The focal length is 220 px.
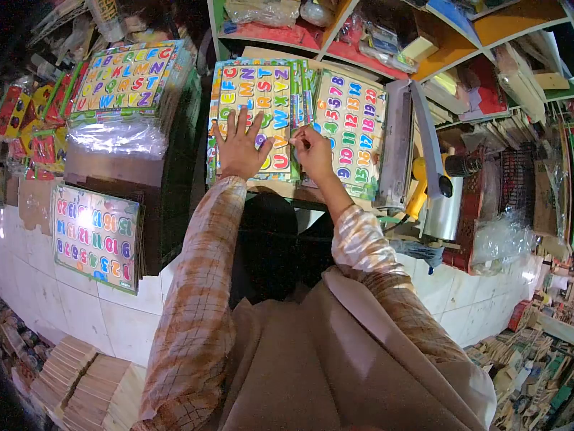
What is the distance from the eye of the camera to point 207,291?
23.6 cm

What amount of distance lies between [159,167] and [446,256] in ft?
3.775

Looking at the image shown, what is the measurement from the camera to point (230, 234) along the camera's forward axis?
323mm

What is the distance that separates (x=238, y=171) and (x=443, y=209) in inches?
29.94

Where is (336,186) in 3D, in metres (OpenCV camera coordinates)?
(0.093, -0.056, 0.408)

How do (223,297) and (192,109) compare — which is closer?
(223,297)

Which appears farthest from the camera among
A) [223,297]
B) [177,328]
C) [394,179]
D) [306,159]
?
[394,179]

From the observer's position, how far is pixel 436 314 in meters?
1.071

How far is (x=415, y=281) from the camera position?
1020mm

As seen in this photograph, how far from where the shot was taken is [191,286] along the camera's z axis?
22.9 centimetres

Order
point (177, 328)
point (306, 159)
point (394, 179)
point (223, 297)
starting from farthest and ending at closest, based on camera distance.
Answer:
point (394, 179) → point (306, 159) → point (223, 297) → point (177, 328)

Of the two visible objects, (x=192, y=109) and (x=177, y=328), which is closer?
(x=177, y=328)

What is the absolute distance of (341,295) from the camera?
28.3cm

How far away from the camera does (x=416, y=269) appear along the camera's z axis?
1.011 m

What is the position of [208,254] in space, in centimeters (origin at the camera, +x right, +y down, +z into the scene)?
(-10.2, 4.9, 27.1)

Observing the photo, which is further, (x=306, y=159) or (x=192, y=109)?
(x=192, y=109)

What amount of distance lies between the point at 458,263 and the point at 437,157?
27.20 inches

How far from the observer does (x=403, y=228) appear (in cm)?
87.6

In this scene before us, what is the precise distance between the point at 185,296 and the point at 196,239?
0.288 ft

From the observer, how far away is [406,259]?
3.319ft

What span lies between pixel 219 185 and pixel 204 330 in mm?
255

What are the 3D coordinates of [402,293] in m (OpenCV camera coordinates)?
(0.165, 0.114, 0.275)

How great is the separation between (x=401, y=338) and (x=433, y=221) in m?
0.736
